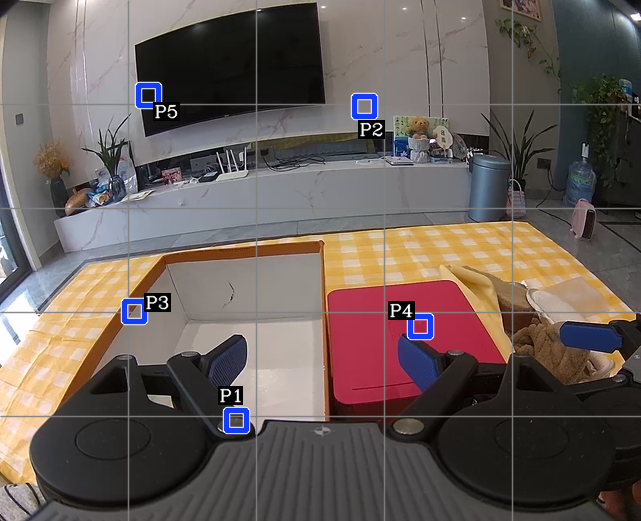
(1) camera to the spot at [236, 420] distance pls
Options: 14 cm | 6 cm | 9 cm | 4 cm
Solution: 6 cm
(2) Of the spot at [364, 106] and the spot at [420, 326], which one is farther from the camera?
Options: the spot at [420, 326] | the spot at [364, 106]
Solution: the spot at [364, 106]
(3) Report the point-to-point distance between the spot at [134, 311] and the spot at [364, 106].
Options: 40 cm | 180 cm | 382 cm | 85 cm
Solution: 180 cm
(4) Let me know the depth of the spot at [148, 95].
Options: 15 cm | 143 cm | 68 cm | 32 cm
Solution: 143 cm
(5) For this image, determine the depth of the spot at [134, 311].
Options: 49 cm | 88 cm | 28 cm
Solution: 28 cm
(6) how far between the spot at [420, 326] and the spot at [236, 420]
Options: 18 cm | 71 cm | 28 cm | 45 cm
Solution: 18 cm
